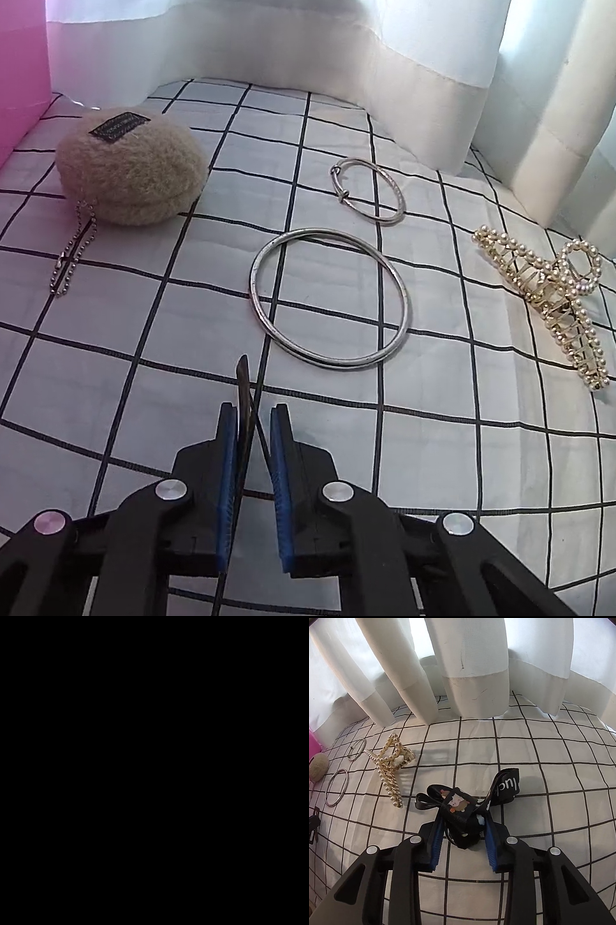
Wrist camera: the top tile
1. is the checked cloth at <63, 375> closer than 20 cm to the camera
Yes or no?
yes
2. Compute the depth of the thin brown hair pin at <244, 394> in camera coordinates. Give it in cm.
approx. 14 cm
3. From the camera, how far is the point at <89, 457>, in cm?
approx. 11 cm
